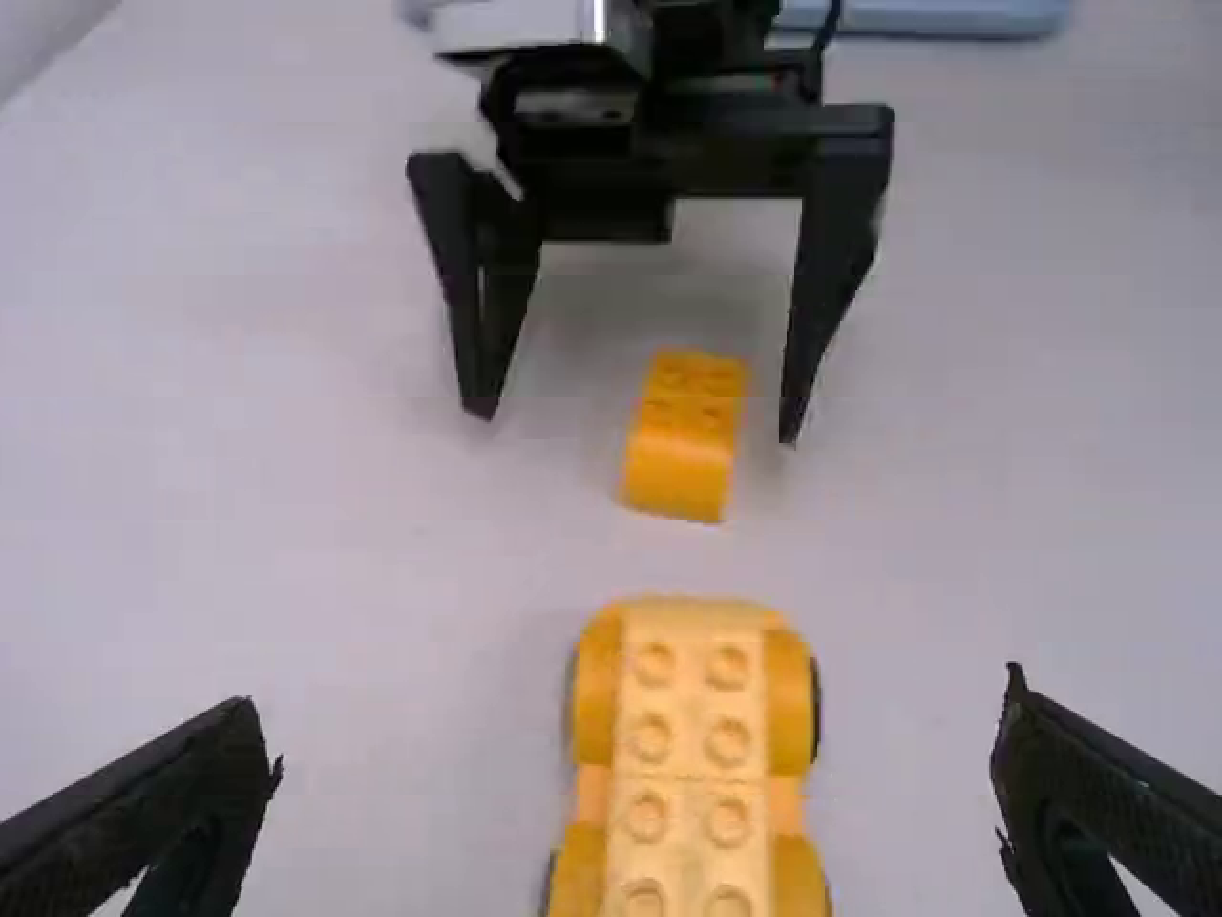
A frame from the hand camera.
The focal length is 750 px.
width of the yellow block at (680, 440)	1.2 in
